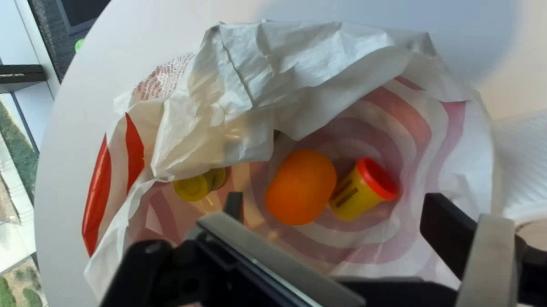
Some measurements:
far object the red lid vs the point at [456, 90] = red lid
